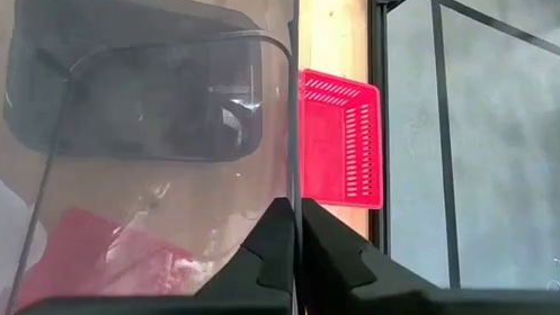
- How far apart, point to point, are pixel (143, 80) and pixel (45, 104)? Report lengths in cm.
= 10
- Looking at this photo, what's the depth of pixel (45, 104)? Report lengths in cm.
= 33
- What's the camera depth reading for pixel (98, 195)? Report lengths in cm.
= 34
